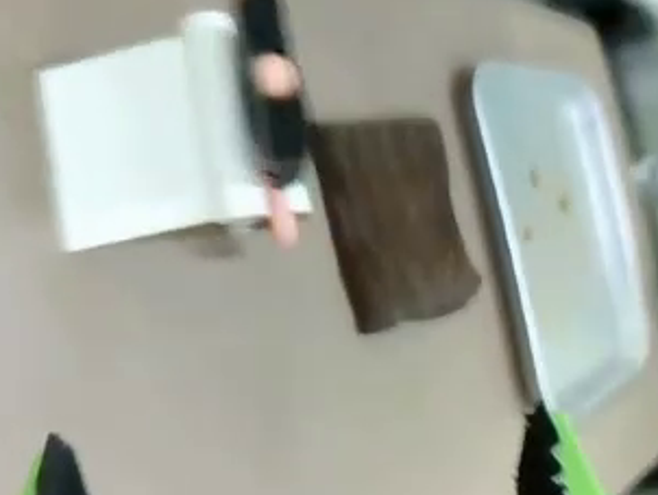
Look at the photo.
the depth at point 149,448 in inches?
16.7
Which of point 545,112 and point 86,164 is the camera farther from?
point 545,112
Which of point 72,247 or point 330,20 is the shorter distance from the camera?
point 72,247
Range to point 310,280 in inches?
21.4
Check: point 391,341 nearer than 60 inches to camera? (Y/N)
Y
